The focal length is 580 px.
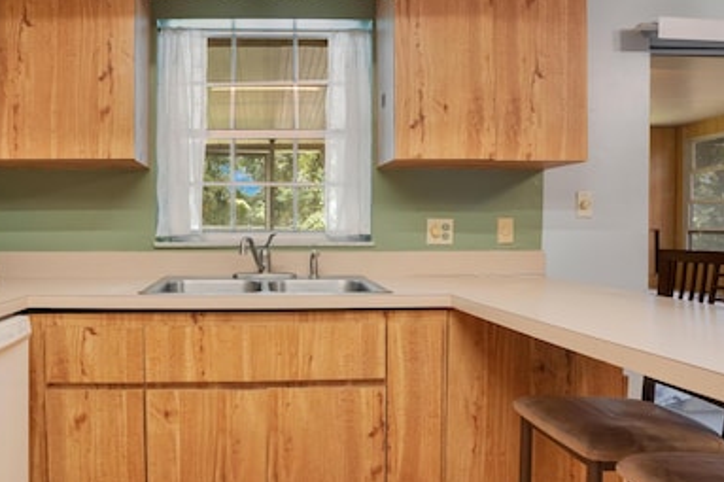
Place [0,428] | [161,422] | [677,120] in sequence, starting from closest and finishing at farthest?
[0,428], [161,422], [677,120]

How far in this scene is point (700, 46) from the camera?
2790 mm

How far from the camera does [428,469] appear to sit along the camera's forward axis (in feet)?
6.17

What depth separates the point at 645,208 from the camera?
2685mm

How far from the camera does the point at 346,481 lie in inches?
71.7

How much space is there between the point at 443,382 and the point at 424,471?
289 millimetres

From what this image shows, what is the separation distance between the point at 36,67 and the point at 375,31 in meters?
1.38

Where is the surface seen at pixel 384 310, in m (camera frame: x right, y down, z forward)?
(0.06, 0.22, 1.85)

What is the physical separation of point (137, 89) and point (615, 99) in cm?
200

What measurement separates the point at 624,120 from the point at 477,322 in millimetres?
1329

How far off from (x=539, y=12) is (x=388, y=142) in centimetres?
72

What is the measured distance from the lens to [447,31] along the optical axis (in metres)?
2.20

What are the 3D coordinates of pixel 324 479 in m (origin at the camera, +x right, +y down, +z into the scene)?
(-0.13, 0.75, 1.81)

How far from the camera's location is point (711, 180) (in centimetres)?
457

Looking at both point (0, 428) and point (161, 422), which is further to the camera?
point (161, 422)

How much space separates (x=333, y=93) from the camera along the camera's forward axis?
2.56 meters

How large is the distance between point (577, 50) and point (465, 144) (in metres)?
0.54

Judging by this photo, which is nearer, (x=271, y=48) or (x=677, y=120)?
(x=271, y=48)

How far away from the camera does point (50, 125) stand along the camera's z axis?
76.8 inches

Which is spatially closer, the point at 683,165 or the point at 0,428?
the point at 0,428

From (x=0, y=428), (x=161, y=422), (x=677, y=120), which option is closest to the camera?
(x=0, y=428)

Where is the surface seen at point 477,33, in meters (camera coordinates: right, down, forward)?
(0.41, -0.77, 2.22)

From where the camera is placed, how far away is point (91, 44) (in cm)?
197
